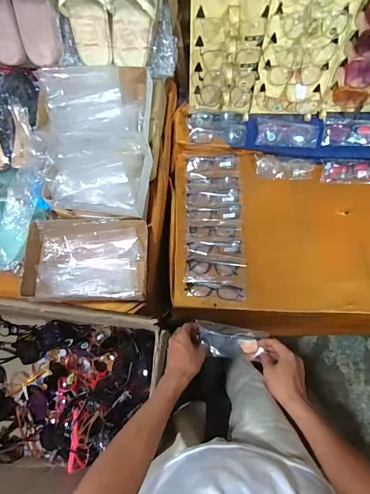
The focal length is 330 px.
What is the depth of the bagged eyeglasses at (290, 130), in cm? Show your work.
Endpoints: (256, 130), (319, 133)
True size: about 15.9 cm
Apparent size = sqrt((319 - 256)^2 + (133 - 130)^2) = 63 px
Distance = focal length * true size / apparent size = 330 * 15.9 / 63 = 83.3 cm
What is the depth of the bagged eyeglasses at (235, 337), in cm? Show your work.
Endpoints: (196, 323), (266, 336)
True size: about 14.5 cm
Apparent size = sqrt((266 - 196)^2 + (336 - 323)^2) = 71 px
Distance = focal length * true size / apparent size = 330 * 14.5 / 71 = 67.4 cm
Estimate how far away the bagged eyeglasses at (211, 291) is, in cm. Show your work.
Endpoints: (185, 288), (244, 294)
True size: about 14.2 cm
Apparent size = sqrt((244 - 185)^2 + (294 - 288)^2) = 59 px
Distance = focal length * true size / apparent size = 330 * 14.2 / 59 = 79.4 cm
